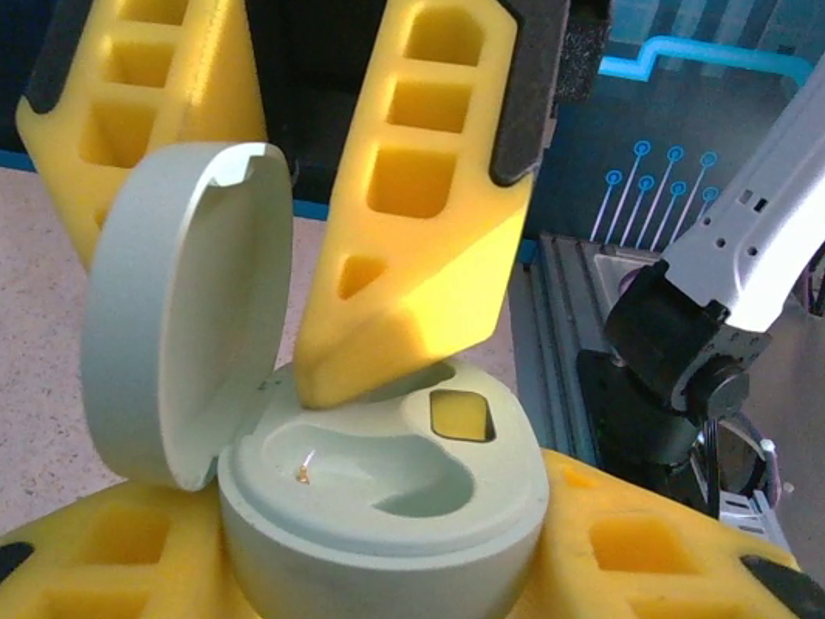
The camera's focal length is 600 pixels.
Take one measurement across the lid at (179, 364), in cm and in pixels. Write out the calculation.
Real span ≈ 3.5 cm
Edge pixels: (165, 484), (205, 144)
Span in the image = √((205 - 165)² + (484 - 144)²) = 342 px
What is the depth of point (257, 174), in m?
0.083
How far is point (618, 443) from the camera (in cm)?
44.0
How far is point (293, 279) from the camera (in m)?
0.594
